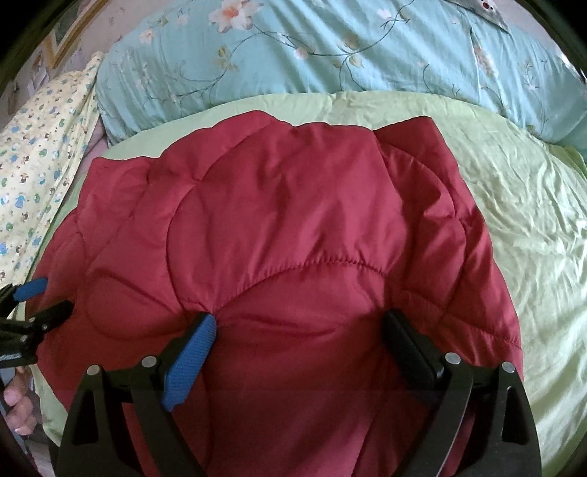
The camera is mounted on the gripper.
From the camera's point of view, is the spot at [352, 221] more than 20cm away? True or false?

False.

Give the depth of the spot at [421, 321] relative to the camera. (in centimeters)

It's 9.9cm away.

The spot at [360, 113] to the spot at [283, 367], how far? (in centimeters)

Close to 37.9cm.

how far away is the spot at [153, 325] from the camera in this shot
(in centimeters)

I'd estimate 10.6cm.

how far past the spot at [291, 221] is the spot at [360, 113], depth-wise
(in centimeters)

Just about 20.5cm.

the depth at the spot at [283, 367]? (in centimeters)

9.3cm, roughly.

